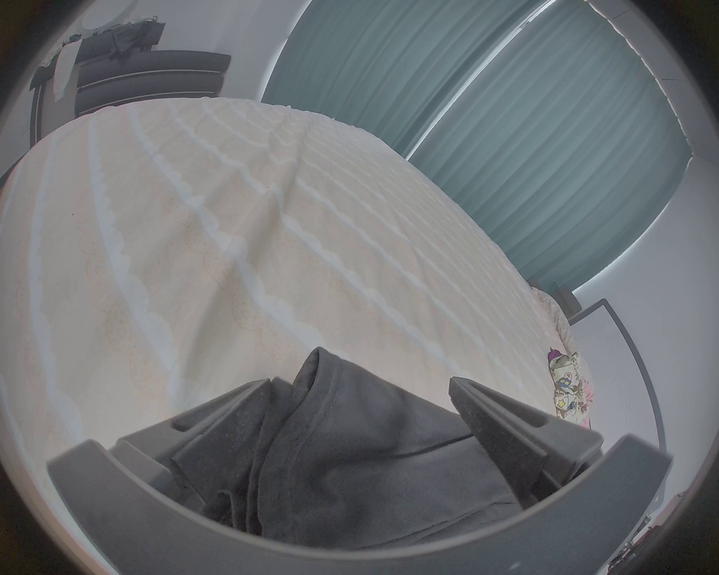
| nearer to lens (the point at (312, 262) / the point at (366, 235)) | the point at (312, 262) |
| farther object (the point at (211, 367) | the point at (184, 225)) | the point at (184, 225) |
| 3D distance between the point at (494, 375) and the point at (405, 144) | 155.5 centimetres |
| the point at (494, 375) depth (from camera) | 23.4 centimetres |
